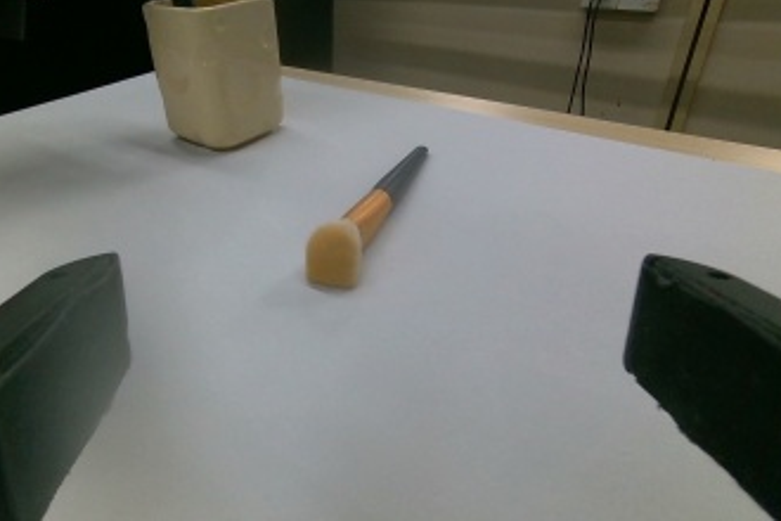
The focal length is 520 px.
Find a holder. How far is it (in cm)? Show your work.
Position in the image: (218, 65)
Edges: (160, 80), (277, 58)
Size in pixels = √((277 − 160)² + (80 − 58)²) = 119 px
Actual size ≈ 9.3 cm
Depth = focal length × actual size / size in pixels = 520 × 9.3 / 119 = 40.6 cm
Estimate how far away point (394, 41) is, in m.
1.63
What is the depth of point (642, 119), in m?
1.32
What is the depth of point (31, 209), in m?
0.35
